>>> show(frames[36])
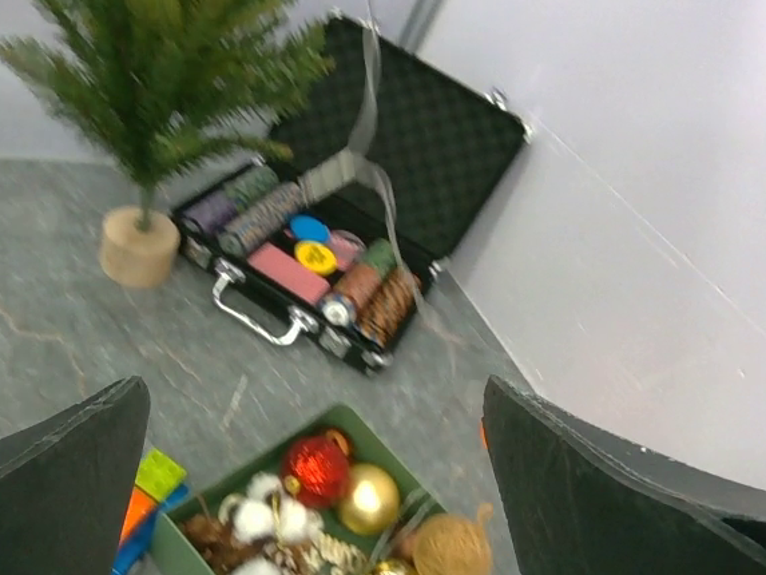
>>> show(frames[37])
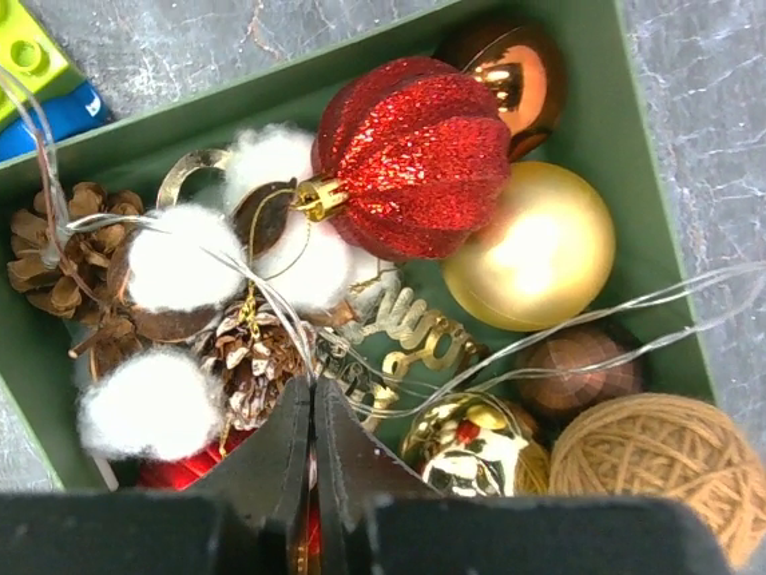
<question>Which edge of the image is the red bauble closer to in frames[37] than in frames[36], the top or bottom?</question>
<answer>Top.</answer>
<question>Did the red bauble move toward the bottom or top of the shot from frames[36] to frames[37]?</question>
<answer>Top.</answer>
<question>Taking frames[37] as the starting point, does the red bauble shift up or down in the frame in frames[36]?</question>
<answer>Down.</answer>
